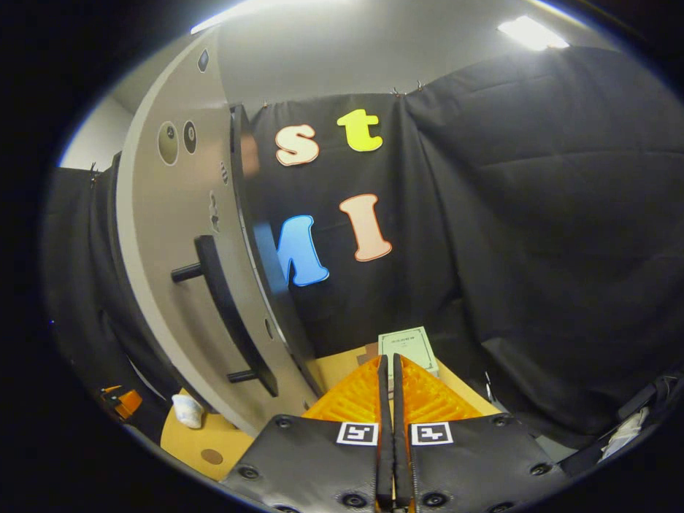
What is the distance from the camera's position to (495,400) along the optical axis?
85.7 centimetres

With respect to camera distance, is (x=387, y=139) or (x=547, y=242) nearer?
(x=547, y=242)

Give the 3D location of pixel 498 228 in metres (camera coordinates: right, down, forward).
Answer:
(0.544, -0.116, 0.685)

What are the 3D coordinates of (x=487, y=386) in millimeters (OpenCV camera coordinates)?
(741, 812, 895)

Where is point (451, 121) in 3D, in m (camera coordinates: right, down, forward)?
(0.404, -0.626, 0.715)

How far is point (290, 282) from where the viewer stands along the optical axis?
0.797 metres

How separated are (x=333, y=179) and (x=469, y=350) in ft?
3.492

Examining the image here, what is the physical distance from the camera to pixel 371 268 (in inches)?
33.96

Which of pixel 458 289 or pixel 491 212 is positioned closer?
pixel 491 212

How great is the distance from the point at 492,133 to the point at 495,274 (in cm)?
59.7

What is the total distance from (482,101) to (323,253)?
888 millimetres

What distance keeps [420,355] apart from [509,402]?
2.698 ft

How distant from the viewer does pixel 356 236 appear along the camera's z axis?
85.1 centimetres

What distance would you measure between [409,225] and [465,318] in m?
0.538

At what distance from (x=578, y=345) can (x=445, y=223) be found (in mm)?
781

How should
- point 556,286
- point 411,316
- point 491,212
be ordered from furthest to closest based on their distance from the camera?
point 411,316, point 491,212, point 556,286

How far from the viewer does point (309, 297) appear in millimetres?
824

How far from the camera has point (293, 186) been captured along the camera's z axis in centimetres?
79.7

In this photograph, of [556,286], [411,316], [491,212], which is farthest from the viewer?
[411,316]

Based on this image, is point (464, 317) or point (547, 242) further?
point (464, 317)

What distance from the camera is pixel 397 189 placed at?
891 mm

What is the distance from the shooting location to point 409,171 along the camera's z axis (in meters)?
0.874

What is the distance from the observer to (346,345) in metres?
0.860
